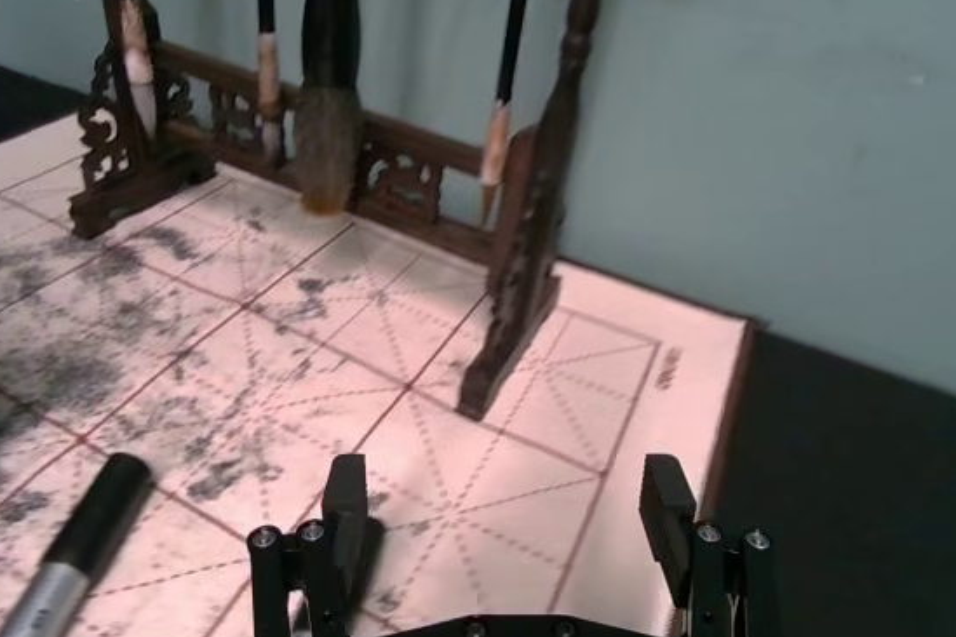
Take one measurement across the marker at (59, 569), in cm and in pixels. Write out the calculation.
Real size ≈ 1.9 cm
Opposite edges: (42, 559), (90, 589)
Size in the image = √((90 − 42)² + (589 − 559)²) = 57 px
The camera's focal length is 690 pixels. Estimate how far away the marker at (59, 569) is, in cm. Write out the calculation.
Depth = focal length × real size / size in the image = 690 × 1.9 / 57 = 23.0 cm
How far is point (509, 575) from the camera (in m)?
0.258
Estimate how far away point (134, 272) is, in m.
0.377
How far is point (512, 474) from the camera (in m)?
0.296
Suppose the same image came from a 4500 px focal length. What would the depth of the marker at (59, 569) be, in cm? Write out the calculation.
Depth = focal length × real size / size in the image = 4500 × 1.9 / 57 = 150.0 cm
